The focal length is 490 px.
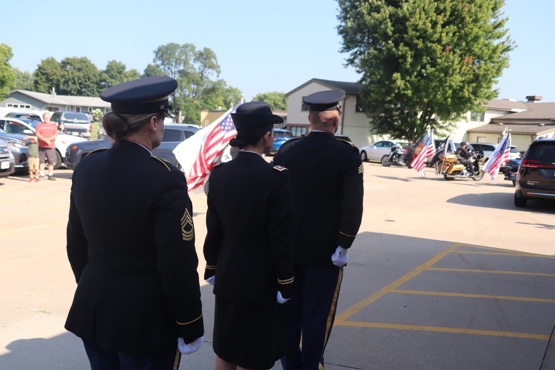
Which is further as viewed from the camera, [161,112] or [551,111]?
[551,111]

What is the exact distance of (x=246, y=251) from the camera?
9.29 feet

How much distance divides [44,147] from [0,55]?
45.4 m

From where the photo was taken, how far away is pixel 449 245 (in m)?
8.26

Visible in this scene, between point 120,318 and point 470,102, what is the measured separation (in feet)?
116

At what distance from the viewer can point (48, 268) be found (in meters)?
6.09

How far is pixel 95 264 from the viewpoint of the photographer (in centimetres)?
222

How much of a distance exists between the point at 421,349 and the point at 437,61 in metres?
31.3

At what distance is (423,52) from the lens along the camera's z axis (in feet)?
106

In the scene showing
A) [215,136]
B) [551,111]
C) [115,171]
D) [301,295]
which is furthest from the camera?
[551,111]

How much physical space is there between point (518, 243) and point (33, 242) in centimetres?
799

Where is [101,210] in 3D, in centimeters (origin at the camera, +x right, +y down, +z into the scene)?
(-76, 11, 212)

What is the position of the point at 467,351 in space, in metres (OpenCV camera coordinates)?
(1.59, 1.40, 4.09)

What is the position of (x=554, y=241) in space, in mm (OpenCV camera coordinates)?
(4999, 1013, 8812)

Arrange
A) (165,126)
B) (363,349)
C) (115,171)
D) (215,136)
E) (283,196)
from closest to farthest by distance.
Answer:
(115,171)
(283,196)
(363,349)
(215,136)
(165,126)

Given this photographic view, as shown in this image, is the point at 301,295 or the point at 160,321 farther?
the point at 301,295

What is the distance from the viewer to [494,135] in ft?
153

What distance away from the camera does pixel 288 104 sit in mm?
47594

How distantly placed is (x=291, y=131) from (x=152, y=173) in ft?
149

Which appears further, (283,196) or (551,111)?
(551,111)

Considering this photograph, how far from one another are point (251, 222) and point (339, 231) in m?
0.84

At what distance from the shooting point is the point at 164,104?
2.26m

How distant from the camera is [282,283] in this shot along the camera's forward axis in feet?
9.18
